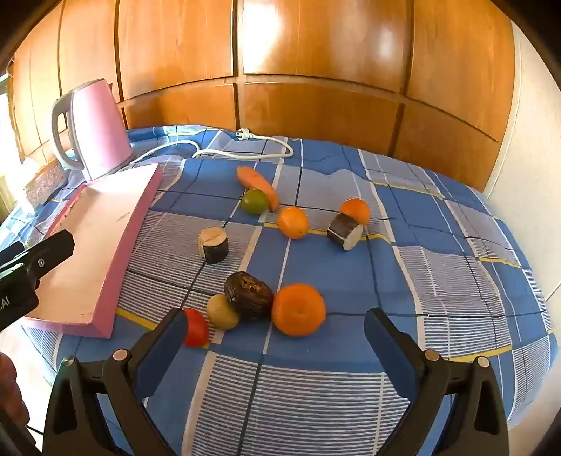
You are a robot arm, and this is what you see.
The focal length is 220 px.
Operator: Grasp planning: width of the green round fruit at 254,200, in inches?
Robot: 1.3 inches
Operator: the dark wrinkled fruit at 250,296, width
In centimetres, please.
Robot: 4.2 centimetres
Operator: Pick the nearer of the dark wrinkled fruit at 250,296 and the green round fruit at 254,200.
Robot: the dark wrinkled fruit
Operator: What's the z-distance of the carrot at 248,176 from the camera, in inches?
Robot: 11.9 inches
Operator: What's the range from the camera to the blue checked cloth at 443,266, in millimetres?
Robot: 212 millimetres
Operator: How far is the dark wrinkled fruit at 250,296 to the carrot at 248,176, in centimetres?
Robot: 20.5 centimetres
